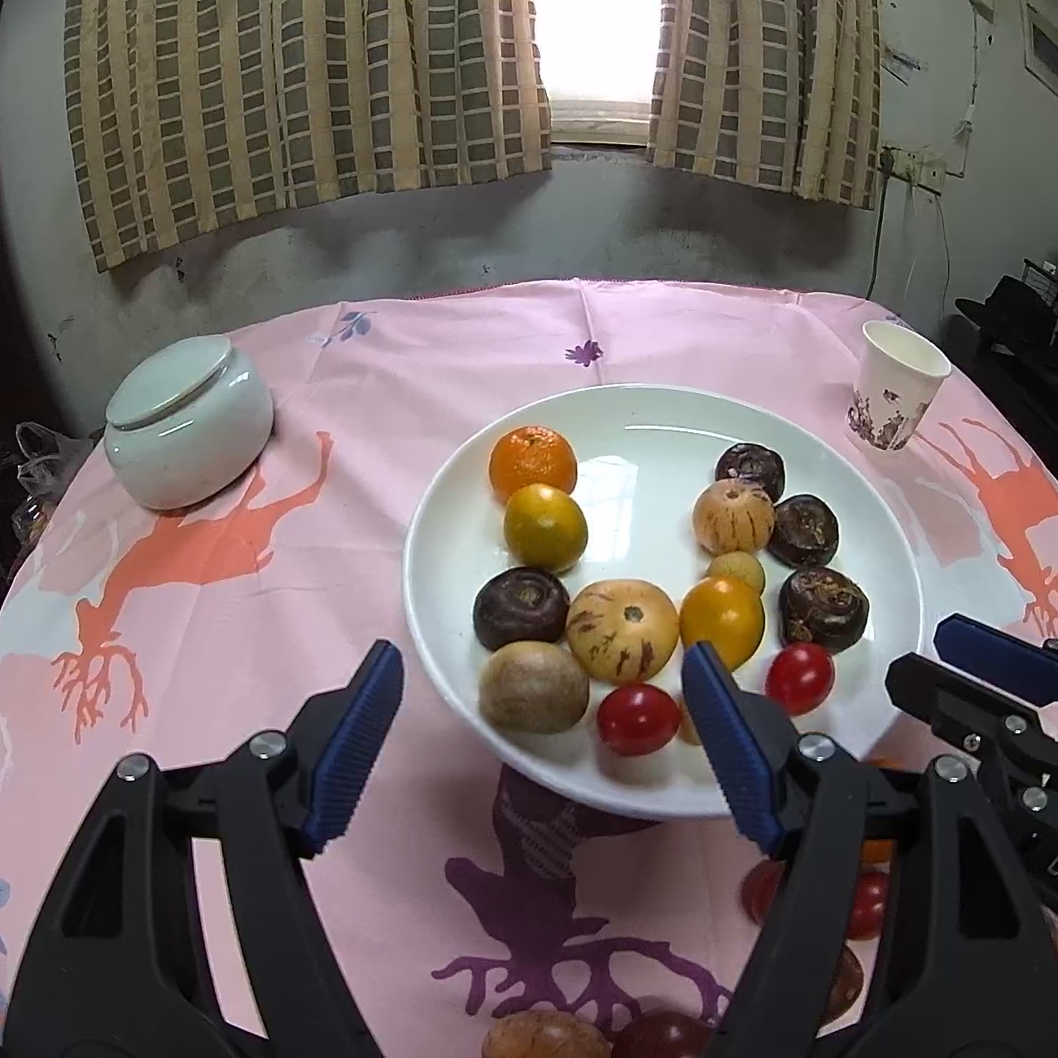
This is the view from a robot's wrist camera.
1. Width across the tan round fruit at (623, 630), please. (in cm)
4.4 cm
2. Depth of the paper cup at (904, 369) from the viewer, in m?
0.244 m
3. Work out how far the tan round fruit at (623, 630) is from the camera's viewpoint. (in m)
0.182 m
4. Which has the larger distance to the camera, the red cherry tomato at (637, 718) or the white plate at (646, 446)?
the white plate
